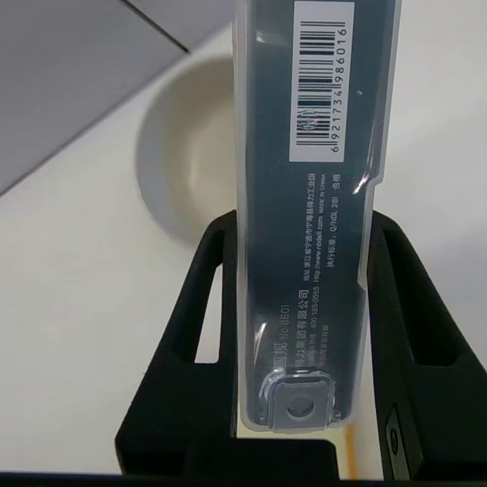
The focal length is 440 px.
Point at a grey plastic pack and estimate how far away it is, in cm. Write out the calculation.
Pixel: (307, 222)
Opposite edges: (236, 216), (372, 217)
Size in pixels = √((372 - 236)² + (217 - 216)²) = 136 px
Physical size ≈ 3.6 cm
Depth = focal length · physical size / size in pixels = 440 · 3.6 / 136 = 11.6 cm
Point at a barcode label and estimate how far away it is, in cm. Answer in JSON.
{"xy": [319, 82], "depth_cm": 10.4}
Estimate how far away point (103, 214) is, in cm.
37.5
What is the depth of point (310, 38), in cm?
10.0
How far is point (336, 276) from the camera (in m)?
0.122
